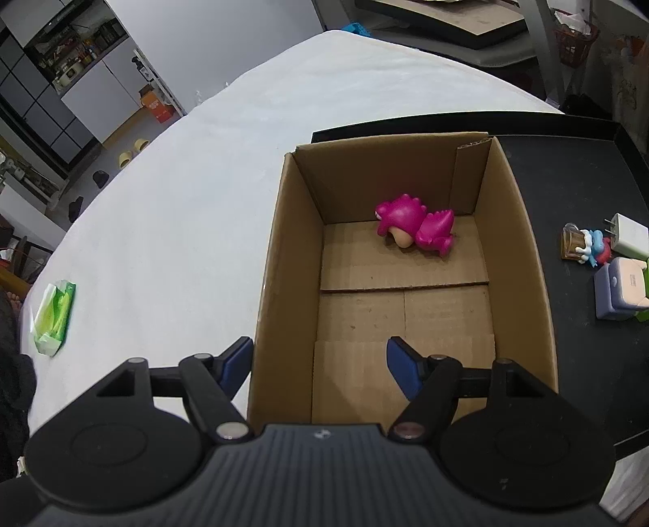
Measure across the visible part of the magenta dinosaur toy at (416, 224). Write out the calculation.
Physical span ~ 6.4 cm
Endpoints: (375, 211), (452, 237)
Span in pixels = sqrt((452 - 375)**2 + (237 - 211)**2) = 81 px
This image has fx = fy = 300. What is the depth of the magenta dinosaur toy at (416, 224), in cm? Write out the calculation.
Distance = focal length * physical span / span in pixels = 300 * 6.4 / 81 = 23.7 cm
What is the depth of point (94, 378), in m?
0.306
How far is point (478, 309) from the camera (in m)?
0.207
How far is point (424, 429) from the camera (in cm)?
6.0
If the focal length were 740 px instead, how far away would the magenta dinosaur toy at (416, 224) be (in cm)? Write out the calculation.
Distance = focal length * physical span / span in pixels = 740 * 6.4 / 81 = 58.5 cm
